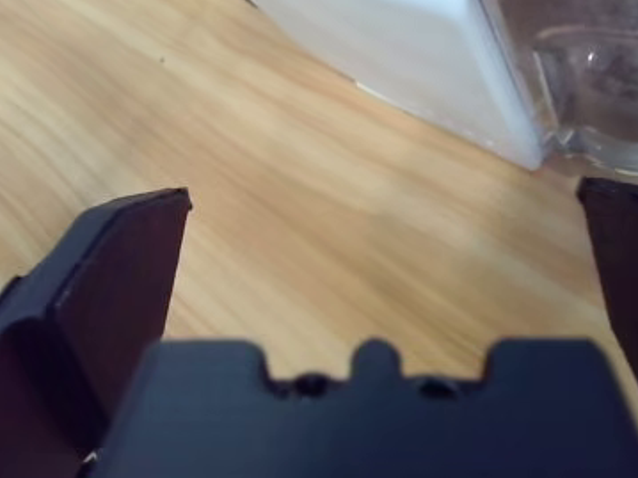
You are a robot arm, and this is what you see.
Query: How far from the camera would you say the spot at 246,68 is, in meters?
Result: Roughly 0.373 m.
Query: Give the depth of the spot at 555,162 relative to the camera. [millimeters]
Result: Around 253 mm.
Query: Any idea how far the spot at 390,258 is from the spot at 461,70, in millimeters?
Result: 133 mm or so.
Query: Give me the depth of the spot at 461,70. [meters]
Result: About 0.176 m from the camera.
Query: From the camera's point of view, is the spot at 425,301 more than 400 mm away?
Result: no
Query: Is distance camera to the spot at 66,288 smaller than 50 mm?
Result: no
